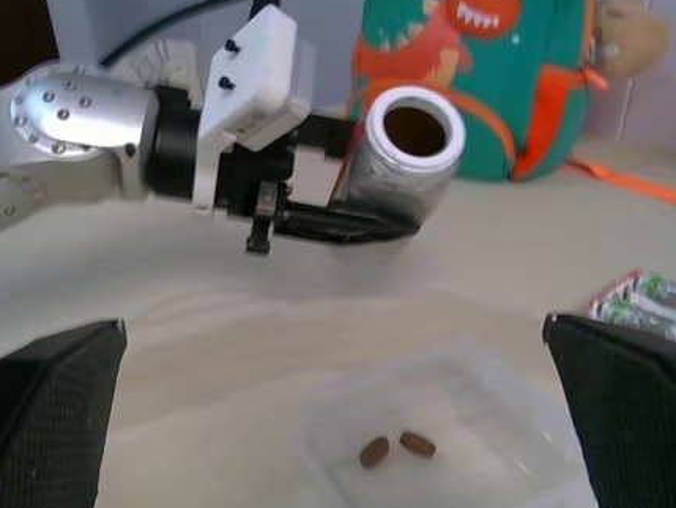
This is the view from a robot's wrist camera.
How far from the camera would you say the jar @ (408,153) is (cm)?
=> ~33.9 cm
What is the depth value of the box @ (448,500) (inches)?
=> ~10.8 in
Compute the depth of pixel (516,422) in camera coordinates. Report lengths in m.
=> ~0.319 m
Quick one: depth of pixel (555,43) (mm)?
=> ~562 mm
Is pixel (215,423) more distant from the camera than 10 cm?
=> Yes
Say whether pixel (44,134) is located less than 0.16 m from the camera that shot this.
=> No
